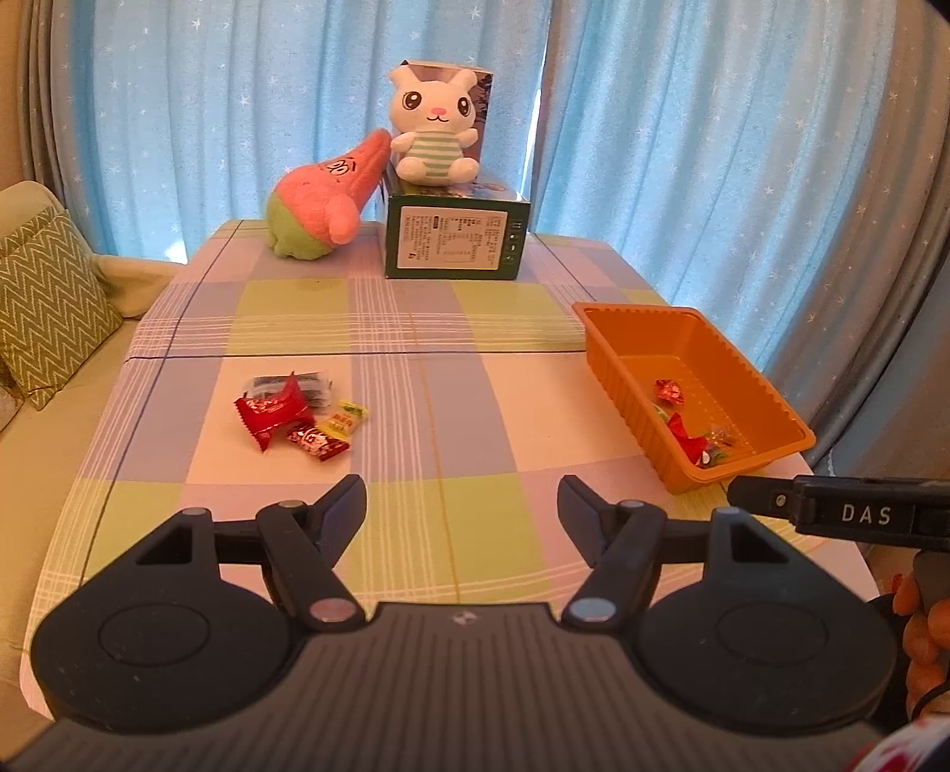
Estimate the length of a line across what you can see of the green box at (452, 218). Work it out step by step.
True span ≈ 13.7 cm
Edge pixels: (446, 278), (456, 184)
Span in pixels = √((456 − 446)² + (278 − 184)²) = 95 px
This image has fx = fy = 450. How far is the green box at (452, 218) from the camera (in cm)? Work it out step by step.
Distance from the camera = focal length × true span / span in pixels = 450 × 13.7 / 95 = 64.9 cm
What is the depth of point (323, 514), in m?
0.100
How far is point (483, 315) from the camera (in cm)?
58.1
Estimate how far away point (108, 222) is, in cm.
96.9
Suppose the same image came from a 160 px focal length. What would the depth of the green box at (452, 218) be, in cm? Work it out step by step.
Distance from the camera = focal length × true span / span in pixels = 160 × 13.7 / 95 = 23.1 cm
